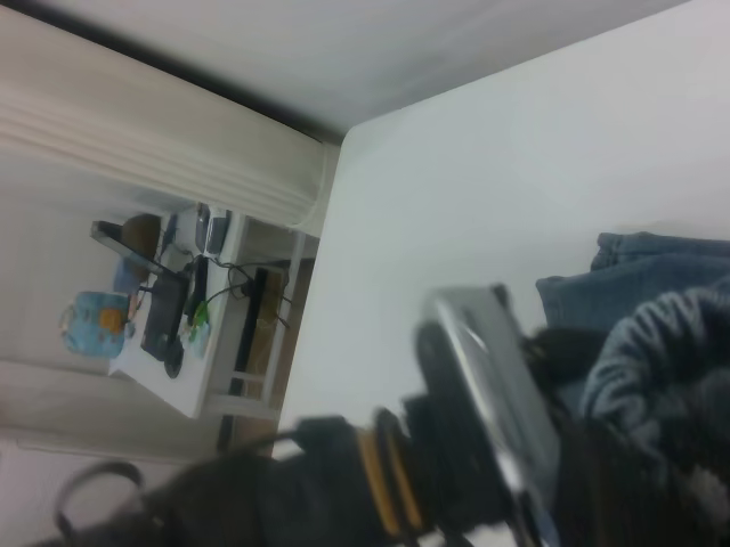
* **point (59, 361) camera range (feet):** 10.2
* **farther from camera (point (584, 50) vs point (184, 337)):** point (184, 337)
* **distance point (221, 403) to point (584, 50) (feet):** 4.6
